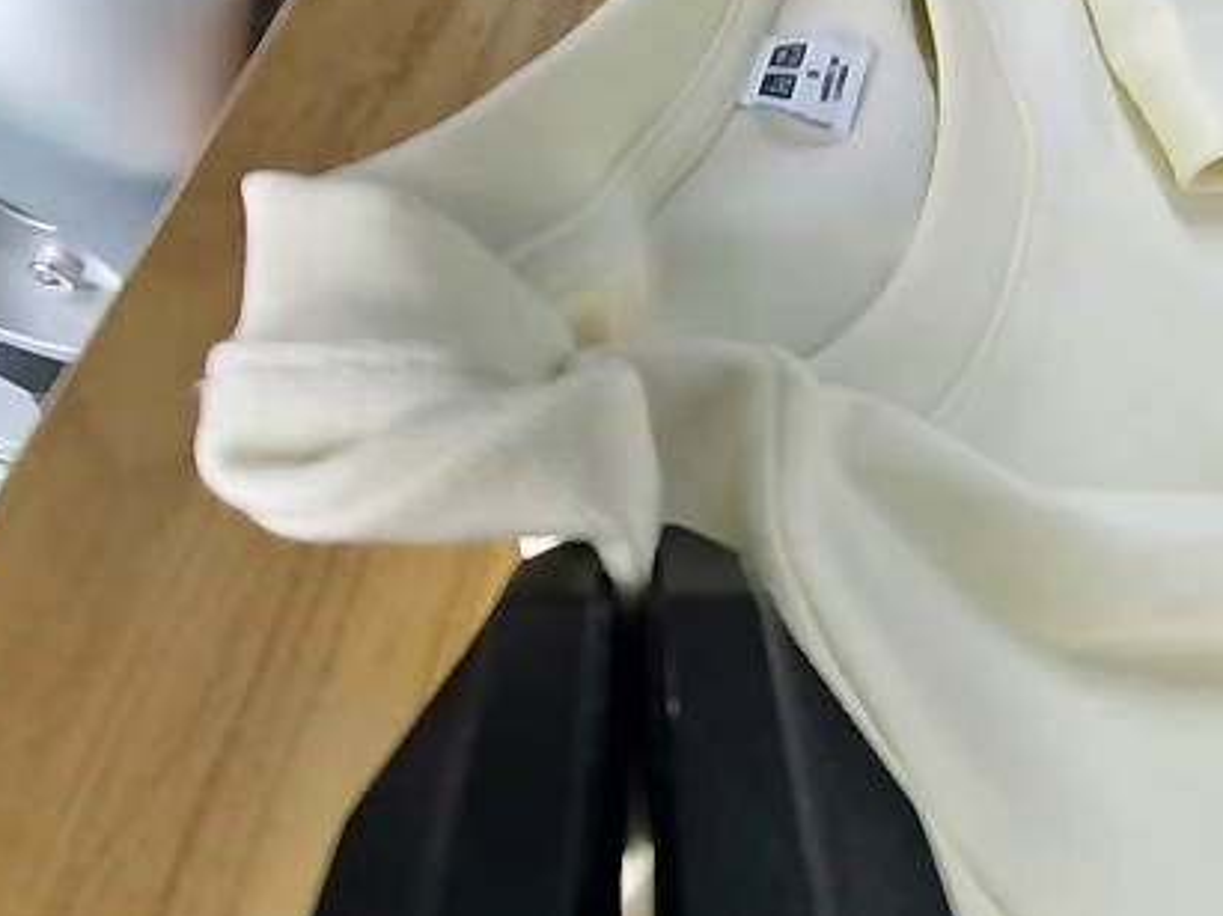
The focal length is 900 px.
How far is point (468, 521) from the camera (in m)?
0.087
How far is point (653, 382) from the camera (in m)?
0.107
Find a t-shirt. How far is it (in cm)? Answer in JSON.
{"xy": [1063, 376], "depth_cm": 14.8}
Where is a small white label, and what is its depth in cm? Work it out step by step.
Location: (807, 75)
Edge pixels: (760, 60), (862, 92)
Span in pixels = √((862 − 760)² + (92 − 60)²) = 107 px
Real span ≈ 1.9 cm
Depth = focal length × real span ÷ span in pixels = 900 × 1.9 ÷ 107 = 16.0 cm
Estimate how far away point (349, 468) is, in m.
0.087
